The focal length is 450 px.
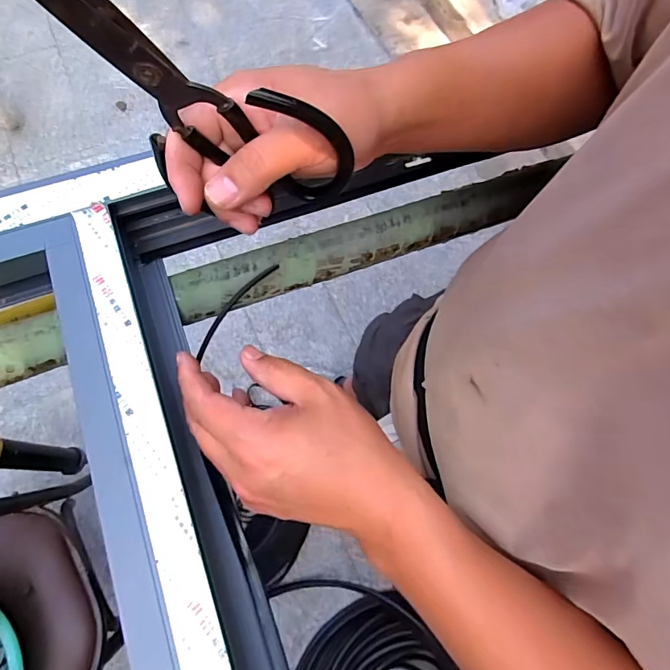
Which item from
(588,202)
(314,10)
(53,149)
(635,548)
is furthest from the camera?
(314,10)

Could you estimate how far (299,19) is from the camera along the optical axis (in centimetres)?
185.9

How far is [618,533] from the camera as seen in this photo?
24.5 cm

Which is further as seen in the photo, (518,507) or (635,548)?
(518,507)

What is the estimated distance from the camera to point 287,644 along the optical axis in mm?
1254

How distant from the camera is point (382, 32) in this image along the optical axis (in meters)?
1.905

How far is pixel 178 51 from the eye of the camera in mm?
1789

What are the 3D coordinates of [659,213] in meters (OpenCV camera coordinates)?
(0.149, -0.059, 0.226)

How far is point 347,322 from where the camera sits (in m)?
1.511

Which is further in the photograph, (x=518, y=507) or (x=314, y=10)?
(x=314, y=10)

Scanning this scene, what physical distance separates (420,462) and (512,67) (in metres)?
0.327

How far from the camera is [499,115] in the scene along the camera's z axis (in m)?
0.326

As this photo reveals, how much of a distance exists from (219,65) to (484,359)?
1865 mm

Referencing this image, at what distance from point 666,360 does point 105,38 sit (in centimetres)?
29.4

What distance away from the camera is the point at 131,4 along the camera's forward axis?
1741 millimetres

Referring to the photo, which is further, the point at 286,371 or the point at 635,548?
the point at 286,371

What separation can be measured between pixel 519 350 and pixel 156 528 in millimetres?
247

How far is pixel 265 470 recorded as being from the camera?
28.2 cm

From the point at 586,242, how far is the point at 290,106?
0.582ft

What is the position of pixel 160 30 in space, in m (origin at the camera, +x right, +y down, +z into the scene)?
(-0.797, -1.390, 1.806)

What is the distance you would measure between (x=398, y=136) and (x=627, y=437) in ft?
0.697

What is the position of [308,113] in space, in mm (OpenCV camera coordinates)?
(-14, -116, 221)

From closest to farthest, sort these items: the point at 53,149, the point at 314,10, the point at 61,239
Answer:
the point at 61,239 < the point at 53,149 < the point at 314,10
